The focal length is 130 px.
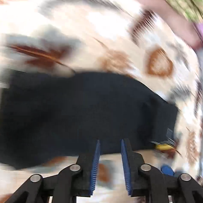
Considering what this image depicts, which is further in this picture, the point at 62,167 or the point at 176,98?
the point at 176,98

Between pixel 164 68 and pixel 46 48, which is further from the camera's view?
pixel 164 68

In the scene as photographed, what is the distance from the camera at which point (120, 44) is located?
0.931 ft

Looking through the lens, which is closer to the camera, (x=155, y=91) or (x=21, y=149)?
(x=21, y=149)

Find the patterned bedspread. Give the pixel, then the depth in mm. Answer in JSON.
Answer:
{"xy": [94, 31], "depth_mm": 254}

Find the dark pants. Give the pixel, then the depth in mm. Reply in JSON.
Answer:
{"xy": [82, 115], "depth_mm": 198}

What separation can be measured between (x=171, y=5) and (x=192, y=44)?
30.7 cm

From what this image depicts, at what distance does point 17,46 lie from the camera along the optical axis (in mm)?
173

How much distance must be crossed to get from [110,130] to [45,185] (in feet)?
0.54

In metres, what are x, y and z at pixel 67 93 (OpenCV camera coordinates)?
(-0.050, -0.012, 0.190)

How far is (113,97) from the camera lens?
0.759 feet

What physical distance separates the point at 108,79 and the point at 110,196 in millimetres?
224

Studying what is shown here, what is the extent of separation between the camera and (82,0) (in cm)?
25.2

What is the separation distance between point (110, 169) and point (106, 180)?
0.91 inches

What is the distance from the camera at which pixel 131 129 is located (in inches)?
9.60

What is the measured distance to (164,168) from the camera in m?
0.29

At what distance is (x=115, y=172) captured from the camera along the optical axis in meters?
0.23

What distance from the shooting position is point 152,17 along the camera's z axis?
1.255 feet

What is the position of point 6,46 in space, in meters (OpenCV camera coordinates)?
(-0.158, -0.092, 0.163)
